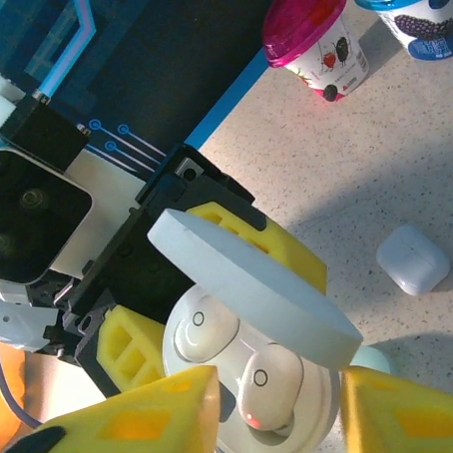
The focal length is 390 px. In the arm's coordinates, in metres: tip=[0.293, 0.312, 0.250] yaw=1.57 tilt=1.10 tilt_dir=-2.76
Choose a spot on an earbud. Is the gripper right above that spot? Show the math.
Earbud: at (270, 381)
Where the gripper would land: (289, 387)
Error right in the image ≈ -0.005 m
Error up in the image ≈ 0.001 m
Image right, in the arm's axes = (cos(yaw), sin(yaw)) = (cos(1.57), sin(1.57)) = (0.001, 1.000)
Image up, in the arm's axes = (-sin(yaw), cos(yaw)) = (-1.000, 0.001)
Move = error right × image right + error up × image up = -0.005 × (0.001, 1.000) + 0.001 × (-1.000, 0.001) = (-0.001, -0.005) m
Target = tip + move = (0.293, 0.312) + (-0.001, -0.005) = (0.292, 0.307) m
Distance to move = √((-0.001)² + (-0.005)²) = 0.005 m
Lined up (within 0.02 m)? 0.005 < 0.02, so yes
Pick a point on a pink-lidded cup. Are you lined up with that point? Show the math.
Pink-lidded cup: at (308, 41)
Where the gripper would land: (289, 387)
Error right in the image ≈ -0.058 m (as if seen from straight overhead; perspective puts the point's pixel right of the landing spot)
Error up in the image ≈ 0.347 m
Image right, in the arm's axes = (cos(yaw), sin(yaw)) = (cos(1.57), sin(1.57)) = (0.001, 1.000)
Image up, in the arm's axes = (-sin(yaw), cos(yaw)) = (-1.000, 0.001)
Move = error right × image right + error up × image up = -0.058 × (0.001, 1.000) + 0.347 × (-1.000, 0.001) = (-0.347, -0.058) m
Target = tip + move = (0.293, 0.312) + (-0.347, -0.058) = (-0.054, 0.254) m
Distance to move = √((-0.347)² + (-0.058)²) = 0.352 m
Lined up (within 0.02 m)? 0.352 ≥ 0.02, so no
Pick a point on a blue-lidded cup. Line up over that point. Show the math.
Blue-lidded cup: at (428, 26)
Where the gripper would land: (289, 387)
Error right in the image ≈ 0.044 m
Error up in the image ≈ 0.330 m
Image right, in the arm's axes = (cos(yaw), sin(yaw)) = (cos(1.57), sin(1.57)) = (0.001, 1.000)
Image up, in the arm's axes = (-sin(yaw), cos(yaw)) = (-1.000, 0.001)
Move = error right × image right + error up × image up = 0.044 × (0.001, 1.000) + 0.330 × (-1.000, 0.001) = (-0.330, 0.044) m
Target = tip + move = (0.293, 0.312) + (-0.330, 0.044) = (-0.037, 0.356) m
Distance to move = √((-0.330)² + 0.044²) = 0.333 m
Already lined up (within 0.02 m)? 0.333 ≥ 0.02, so no
